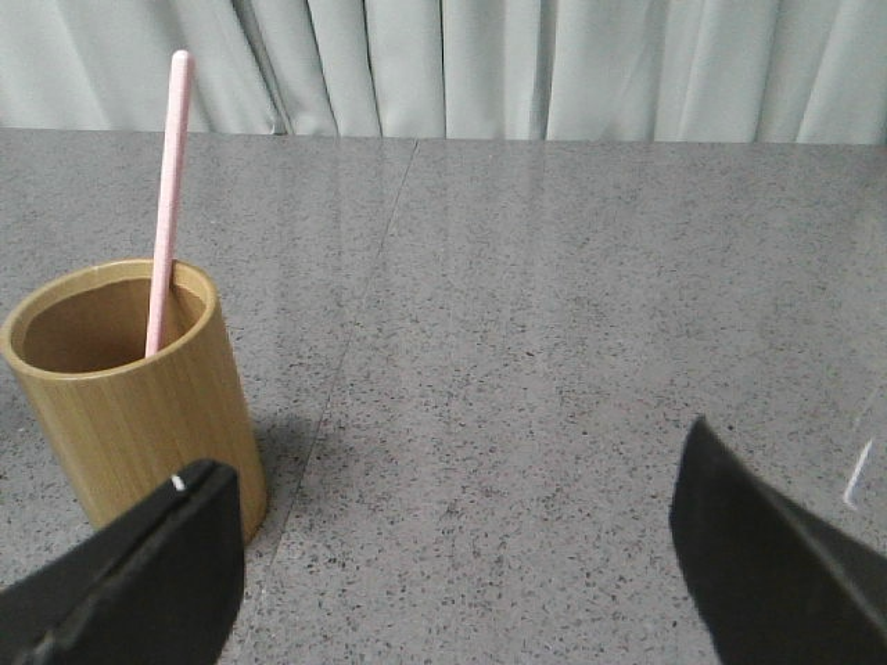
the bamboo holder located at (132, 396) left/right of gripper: left
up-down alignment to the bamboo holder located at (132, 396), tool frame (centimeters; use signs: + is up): -5
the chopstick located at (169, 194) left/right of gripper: left
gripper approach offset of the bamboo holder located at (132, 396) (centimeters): 13
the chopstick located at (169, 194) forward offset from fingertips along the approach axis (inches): 8
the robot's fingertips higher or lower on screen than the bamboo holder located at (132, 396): lower
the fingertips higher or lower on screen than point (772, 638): higher
